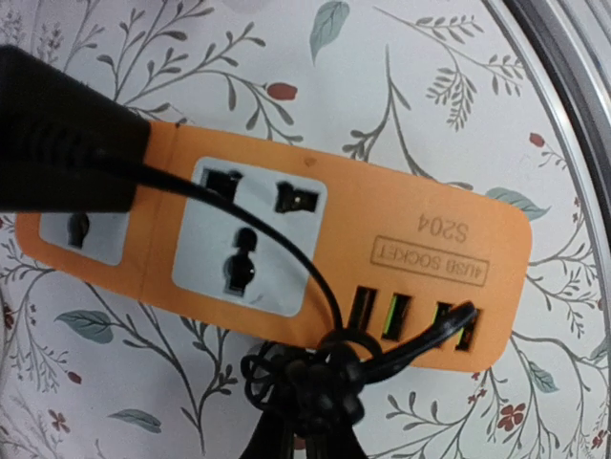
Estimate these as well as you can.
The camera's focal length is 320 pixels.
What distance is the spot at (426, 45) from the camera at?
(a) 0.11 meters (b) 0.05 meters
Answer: a
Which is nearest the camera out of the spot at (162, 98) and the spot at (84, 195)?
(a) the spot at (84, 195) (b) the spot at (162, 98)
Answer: a
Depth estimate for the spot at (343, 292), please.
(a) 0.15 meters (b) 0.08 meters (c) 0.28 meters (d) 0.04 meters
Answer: b
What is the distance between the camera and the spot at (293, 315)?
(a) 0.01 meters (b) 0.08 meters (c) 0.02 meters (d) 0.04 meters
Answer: b
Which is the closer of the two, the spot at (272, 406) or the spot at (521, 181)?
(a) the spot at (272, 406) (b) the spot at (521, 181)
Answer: a
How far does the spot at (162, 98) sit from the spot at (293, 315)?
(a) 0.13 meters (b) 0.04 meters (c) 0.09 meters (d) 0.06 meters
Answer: c
